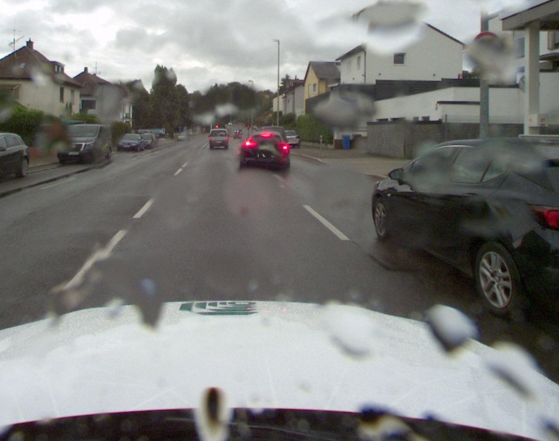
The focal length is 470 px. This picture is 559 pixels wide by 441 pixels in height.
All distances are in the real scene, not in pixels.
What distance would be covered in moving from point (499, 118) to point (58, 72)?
41207mm

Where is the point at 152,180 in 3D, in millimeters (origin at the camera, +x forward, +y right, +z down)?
(14378, -4071, -1215)

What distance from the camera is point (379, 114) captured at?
35.1m

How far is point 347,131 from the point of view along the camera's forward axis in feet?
117

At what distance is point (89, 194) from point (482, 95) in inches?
812

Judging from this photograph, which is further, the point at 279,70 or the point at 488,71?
the point at 279,70

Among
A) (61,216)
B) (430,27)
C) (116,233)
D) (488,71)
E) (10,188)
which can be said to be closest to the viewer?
(116,233)

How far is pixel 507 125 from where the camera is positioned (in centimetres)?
2336

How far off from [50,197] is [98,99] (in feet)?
190

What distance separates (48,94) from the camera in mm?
41073

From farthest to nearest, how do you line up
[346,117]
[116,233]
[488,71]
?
[346,117], [488,71], [116,233]

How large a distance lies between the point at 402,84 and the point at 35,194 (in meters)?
30.9

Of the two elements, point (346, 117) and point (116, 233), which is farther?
point (346, 117)

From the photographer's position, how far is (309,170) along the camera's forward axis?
18.2 metres

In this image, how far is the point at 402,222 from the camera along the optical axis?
5981 millimetres

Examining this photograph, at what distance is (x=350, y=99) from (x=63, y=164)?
21957 millimetres

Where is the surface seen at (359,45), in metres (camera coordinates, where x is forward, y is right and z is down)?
(42.85, 7.34, -16.02)

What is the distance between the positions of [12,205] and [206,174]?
8250 mm

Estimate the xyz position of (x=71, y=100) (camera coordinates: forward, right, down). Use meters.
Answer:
(47.03, -22.79, -12.55)

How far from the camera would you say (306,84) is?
72355 mm

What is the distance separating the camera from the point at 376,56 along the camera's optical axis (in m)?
42.6

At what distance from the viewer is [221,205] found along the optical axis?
960 cm

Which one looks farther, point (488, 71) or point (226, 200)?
point (488, 71)
